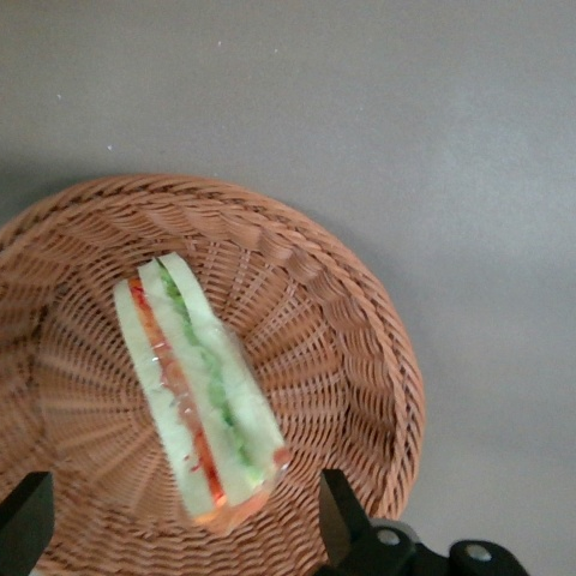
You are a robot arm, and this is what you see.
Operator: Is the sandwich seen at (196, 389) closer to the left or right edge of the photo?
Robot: left
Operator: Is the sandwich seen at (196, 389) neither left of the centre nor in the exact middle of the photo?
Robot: no
